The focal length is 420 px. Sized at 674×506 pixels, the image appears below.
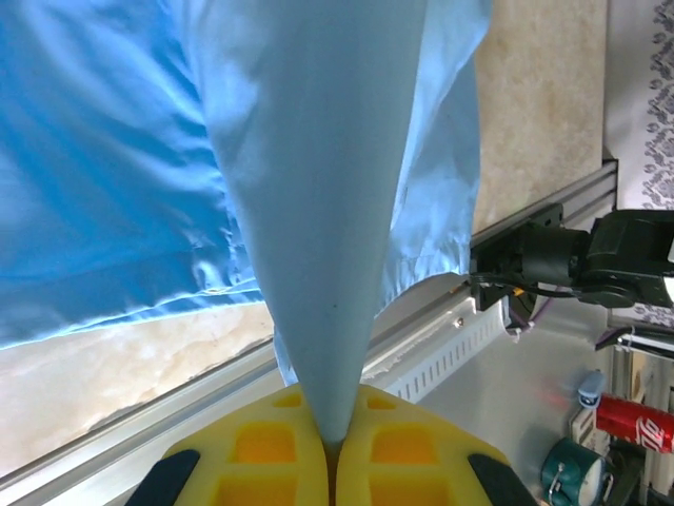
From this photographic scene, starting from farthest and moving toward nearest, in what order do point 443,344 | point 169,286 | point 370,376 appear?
point 443,344 > point 370,376 > point 169,286

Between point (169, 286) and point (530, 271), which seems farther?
point (530, 271)

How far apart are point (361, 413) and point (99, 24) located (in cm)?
20.3

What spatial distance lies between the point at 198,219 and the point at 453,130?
224 mm

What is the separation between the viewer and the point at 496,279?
0.435 m

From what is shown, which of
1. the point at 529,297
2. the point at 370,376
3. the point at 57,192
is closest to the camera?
the point at 57,192

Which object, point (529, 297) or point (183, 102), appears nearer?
point (183, 102)

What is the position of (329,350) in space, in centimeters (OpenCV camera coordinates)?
(0.0, 1.7, 7.4)

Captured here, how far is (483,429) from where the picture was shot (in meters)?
0.489

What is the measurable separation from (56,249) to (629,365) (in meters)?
0.983

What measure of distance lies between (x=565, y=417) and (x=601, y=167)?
0.395 metres

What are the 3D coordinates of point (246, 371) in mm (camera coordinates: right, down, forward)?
(-55, 76, 272)

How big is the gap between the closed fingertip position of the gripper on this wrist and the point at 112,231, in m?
0.162

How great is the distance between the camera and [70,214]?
19.2cm

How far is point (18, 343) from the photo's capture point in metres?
0.190

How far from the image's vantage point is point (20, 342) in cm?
19.0

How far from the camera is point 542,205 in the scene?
1.659 ft

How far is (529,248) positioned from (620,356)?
0.523 metres

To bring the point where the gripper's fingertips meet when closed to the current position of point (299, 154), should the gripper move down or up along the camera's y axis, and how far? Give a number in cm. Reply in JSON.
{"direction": "up", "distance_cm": 5.5}

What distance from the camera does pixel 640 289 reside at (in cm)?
36.0

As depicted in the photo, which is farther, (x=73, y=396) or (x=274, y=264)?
(x=73, y=396)

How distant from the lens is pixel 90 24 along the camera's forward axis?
0.598 ft

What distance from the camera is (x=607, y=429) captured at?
693mm

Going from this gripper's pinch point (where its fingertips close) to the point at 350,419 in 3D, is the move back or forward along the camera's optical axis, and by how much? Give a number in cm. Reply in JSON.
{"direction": "back", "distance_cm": 2.0}

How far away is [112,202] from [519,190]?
417 mm

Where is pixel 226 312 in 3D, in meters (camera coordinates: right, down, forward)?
(-0.064, 0.035, 0.258)

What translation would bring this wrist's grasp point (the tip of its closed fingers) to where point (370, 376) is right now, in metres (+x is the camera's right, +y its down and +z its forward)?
(0.033, 0.067, 0.255)
